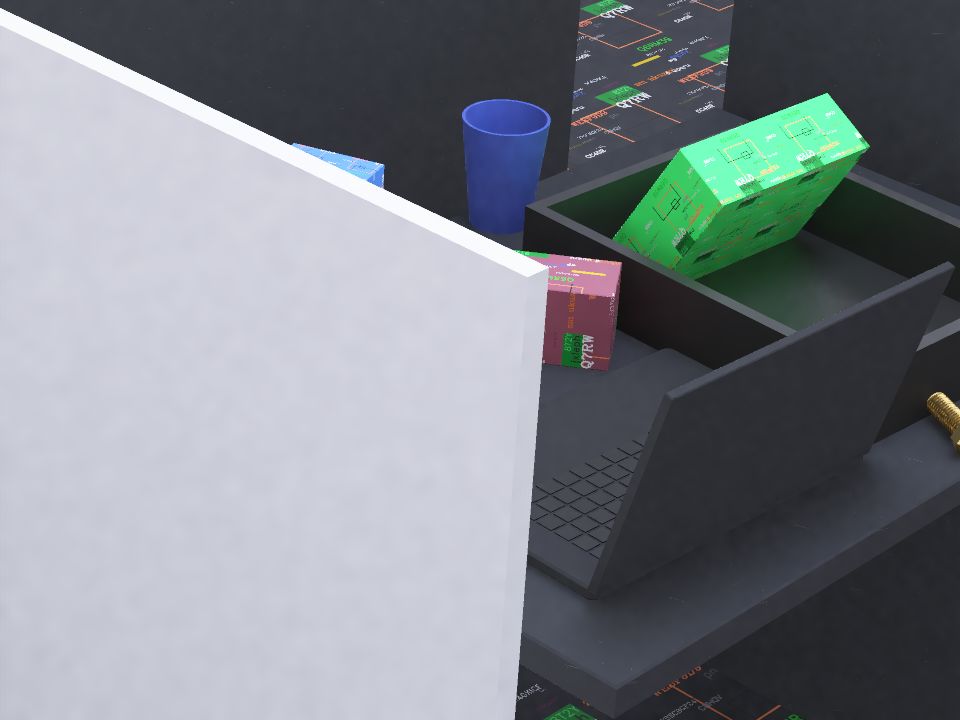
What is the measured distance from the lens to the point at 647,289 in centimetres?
244.8

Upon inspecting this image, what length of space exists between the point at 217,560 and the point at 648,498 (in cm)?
32.3

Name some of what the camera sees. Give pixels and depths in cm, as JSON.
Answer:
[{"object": "laptop", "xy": [713, 439], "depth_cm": 206.8}]

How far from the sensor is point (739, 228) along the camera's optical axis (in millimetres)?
2528

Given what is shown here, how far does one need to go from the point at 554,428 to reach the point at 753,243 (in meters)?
0.387

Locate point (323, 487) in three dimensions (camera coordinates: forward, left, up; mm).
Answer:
(1939, 109, -89)

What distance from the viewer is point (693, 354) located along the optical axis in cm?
243.0

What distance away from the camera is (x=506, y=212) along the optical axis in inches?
103.64

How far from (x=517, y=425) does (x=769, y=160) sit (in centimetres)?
78.8

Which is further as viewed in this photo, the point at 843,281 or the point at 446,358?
the point at 843,281

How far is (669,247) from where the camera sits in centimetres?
250.2

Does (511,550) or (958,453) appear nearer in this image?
(511,550)

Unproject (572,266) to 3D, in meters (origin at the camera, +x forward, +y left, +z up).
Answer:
(2.433, -0.081, 0.082)

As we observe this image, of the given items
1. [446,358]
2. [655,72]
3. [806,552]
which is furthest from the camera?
[655,72]

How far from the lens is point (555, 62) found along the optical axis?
3049 mm

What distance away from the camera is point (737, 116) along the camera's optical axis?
2.920 m

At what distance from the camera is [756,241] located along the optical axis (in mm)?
2600

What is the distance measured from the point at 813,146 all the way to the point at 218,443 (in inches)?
30.03
